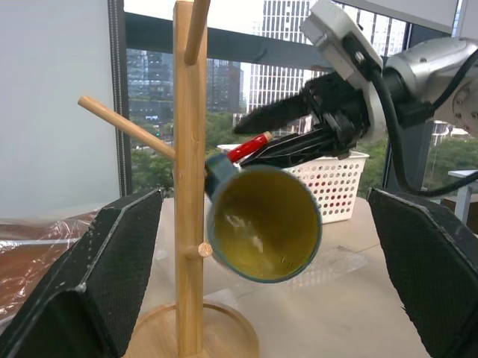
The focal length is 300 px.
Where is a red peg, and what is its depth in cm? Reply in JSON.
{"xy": [249, 146], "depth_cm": 21.4}
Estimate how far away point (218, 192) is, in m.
0.202
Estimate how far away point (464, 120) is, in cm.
23.3
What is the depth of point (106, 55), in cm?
66.9
